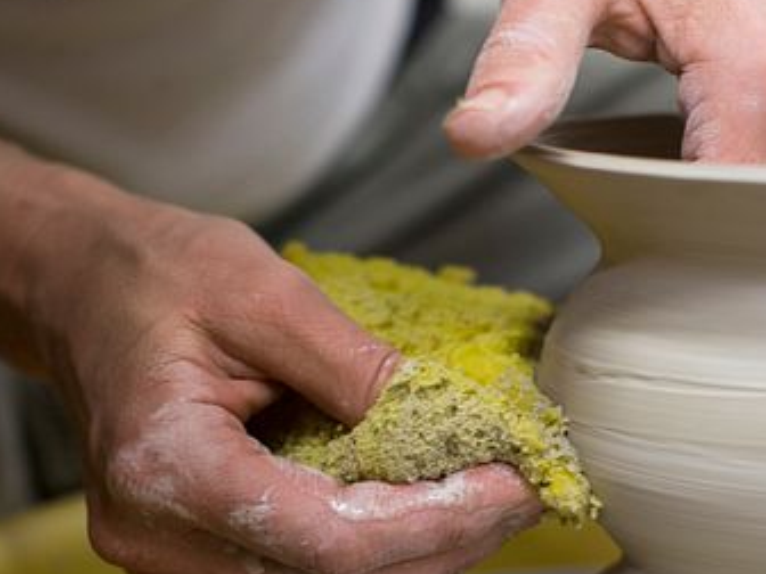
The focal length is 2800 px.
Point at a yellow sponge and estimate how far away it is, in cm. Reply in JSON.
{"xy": [441, 383], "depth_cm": 61.2}
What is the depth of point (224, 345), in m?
0.636
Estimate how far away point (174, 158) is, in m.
0.844
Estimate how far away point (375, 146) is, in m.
0.937
